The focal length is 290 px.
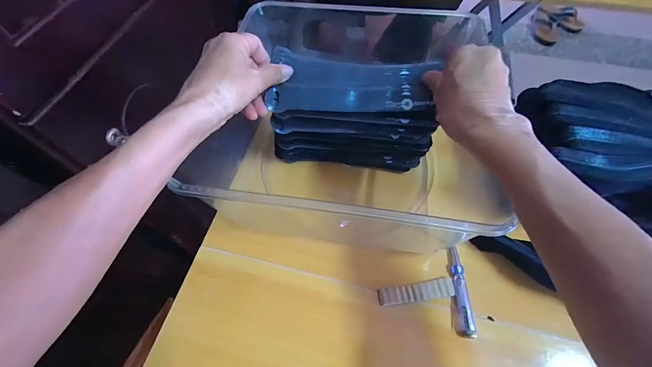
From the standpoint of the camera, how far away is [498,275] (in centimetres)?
35.2

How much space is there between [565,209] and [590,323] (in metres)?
0.067

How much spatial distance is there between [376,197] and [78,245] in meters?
0.317

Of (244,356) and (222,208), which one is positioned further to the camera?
(222,208)

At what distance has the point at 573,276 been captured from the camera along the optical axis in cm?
17.4

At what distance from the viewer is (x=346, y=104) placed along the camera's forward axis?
333 millimetres

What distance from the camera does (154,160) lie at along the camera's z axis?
205 mm

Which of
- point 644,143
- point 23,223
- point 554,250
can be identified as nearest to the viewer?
point 23,223

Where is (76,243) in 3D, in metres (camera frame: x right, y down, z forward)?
(-0.148, 0.035, 0.170)

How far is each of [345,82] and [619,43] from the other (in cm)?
195.1

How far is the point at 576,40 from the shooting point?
1.578 meters

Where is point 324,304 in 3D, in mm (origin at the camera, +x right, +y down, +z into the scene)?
(-1, 146, 346)

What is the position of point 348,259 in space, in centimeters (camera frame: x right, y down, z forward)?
(2.9, 10.1, 37.8)

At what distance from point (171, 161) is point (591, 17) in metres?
2.135

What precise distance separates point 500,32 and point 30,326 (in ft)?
3.871

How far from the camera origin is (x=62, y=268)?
0.541 feet

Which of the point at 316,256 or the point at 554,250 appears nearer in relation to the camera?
the point at 554,250

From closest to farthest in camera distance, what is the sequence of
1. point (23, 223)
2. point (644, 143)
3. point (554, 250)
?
point (23, 223) < point (554, 250) < point (644, 143)

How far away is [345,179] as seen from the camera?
421 millimetres

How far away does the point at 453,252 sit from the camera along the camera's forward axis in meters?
0.350

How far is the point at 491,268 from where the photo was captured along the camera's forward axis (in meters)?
0.357

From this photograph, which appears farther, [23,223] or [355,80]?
[355,80]

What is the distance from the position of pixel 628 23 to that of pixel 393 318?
2007mm
